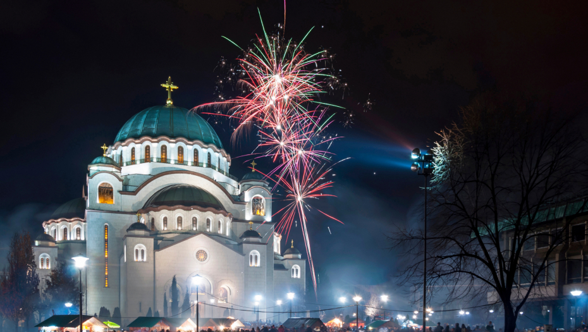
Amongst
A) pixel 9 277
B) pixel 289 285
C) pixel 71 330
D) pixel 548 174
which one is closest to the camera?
pixel 548 174

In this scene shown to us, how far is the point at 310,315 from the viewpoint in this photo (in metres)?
59.5

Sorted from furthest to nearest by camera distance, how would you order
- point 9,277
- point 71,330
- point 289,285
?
point 289,285 > point 9,277 > point 71,330

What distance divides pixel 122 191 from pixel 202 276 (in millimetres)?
11173

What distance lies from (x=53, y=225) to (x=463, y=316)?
40.3 meters

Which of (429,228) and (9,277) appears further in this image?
(9,277)

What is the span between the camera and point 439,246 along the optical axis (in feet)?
55.6

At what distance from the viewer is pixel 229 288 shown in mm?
48219

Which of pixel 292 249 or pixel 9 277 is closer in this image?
pixel 9 277

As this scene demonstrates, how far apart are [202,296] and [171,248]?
4989 millimetres

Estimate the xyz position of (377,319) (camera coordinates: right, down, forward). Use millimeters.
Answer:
(5900, 10820, 37781)

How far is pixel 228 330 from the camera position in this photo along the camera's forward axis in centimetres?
2855

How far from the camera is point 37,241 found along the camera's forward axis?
49781 mm

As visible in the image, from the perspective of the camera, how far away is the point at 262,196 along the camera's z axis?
2255 inches

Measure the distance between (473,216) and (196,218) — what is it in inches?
1427

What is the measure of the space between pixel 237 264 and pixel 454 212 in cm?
3490

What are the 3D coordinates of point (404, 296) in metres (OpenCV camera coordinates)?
(13.56, 16.09, 65.94)

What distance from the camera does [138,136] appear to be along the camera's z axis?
5388 cm

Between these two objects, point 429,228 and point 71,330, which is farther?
point 71,330

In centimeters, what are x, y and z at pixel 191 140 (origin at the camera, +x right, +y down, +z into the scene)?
(-1047, -264, 5469)

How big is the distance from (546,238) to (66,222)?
43345 mm

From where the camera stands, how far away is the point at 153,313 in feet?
148

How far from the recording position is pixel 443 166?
1742 cm
